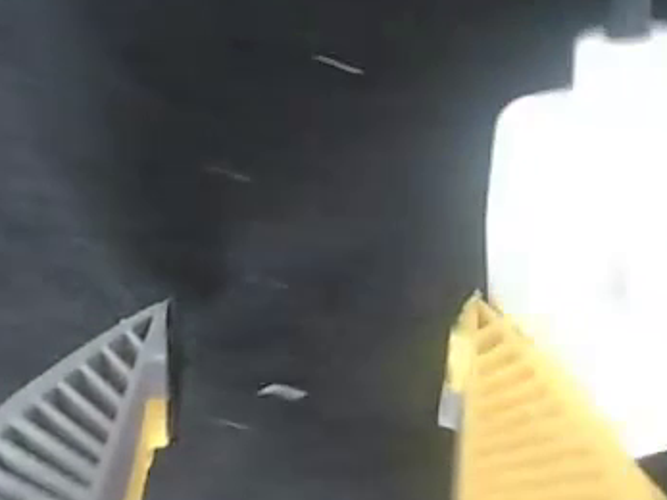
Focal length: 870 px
Input: Let me know the depth of the white plastic socket block at pixel column 629, row 250.
Output: That's 11.8 centimetres.
Input: Work out how far the white plastic socket block at pixel column 629, row 250 is from the spot at pixel column 629, row 154.
Output: Roughly 1.3 centimetres.
Input: the camera and the spot at pixel column 64, row 245 more than 5 centimetres apart?
Output: Yes
Input: Say the depth of the spot at pixel column 308, row 24.
Output: Estimated at 11.3 centimetres.
Input: Is it the case that the spot at pixel column 629, row 154 lies farther from the camera than the spot at pixel column 348, row 304?
Output: No
Input: How far away from the viewer does the spot at pixel column 408, row 383 sit?
Output: Roughly 14.4 centimetres from the viewpoint.
